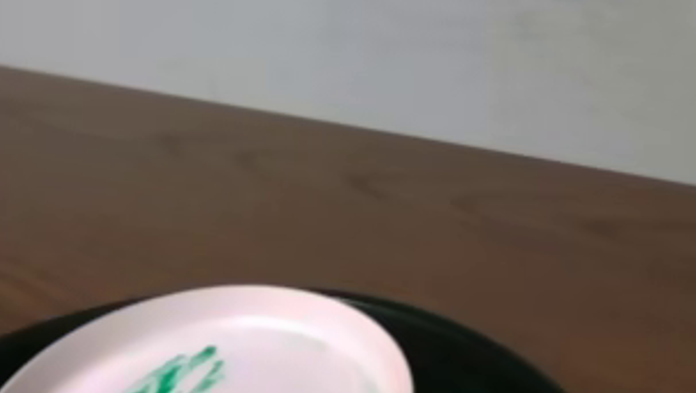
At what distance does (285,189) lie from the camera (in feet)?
2.067

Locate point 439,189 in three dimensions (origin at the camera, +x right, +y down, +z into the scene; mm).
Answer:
(78, -5, 622)

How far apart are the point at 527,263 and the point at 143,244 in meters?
0.270

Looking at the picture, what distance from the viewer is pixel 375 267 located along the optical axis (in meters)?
0.505

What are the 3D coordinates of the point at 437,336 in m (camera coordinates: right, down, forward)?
(0.050, 0.077, 0.405)

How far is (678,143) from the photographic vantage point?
0.544 metres

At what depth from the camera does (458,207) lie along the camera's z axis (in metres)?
0.585

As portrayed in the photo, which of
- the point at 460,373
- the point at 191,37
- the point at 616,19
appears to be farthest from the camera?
the point at 191,37

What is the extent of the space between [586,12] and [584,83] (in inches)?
2.15

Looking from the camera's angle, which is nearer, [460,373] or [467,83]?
[460,373]

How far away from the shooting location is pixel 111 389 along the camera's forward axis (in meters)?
0.385

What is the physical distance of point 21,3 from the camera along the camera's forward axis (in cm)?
88.5

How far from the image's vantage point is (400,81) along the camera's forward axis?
0.670 m

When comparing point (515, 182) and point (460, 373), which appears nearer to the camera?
point (460, 373)

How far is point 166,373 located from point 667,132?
0.394m

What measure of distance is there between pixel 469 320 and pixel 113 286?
0.753 ft

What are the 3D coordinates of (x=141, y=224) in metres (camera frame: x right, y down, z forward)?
(-0.149, 0.022, 0.587)

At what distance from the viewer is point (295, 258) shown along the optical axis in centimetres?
52.1

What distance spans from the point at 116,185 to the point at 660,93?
17.47 inches

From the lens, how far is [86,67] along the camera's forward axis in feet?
2.868

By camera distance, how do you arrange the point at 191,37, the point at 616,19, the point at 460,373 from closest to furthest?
1. the point at 460,373
2. the point at 616,19
3. the point at 191,37

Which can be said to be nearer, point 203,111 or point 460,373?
point 460,373

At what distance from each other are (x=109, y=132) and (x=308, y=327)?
1.424 ft
